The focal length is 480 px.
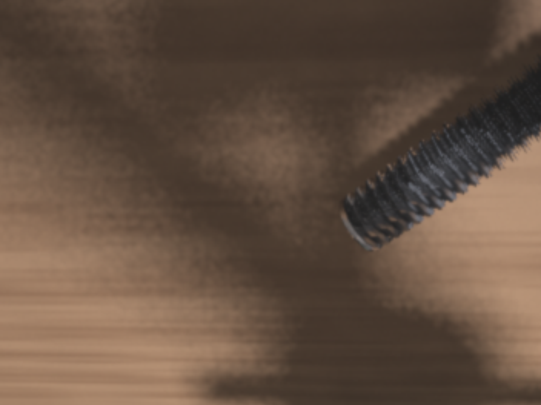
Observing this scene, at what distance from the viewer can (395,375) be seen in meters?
0.13

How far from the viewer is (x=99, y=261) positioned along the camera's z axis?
4.78 inches

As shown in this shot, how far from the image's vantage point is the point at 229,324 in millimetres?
126

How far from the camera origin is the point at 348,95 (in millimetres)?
89

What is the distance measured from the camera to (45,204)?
0.377 ft
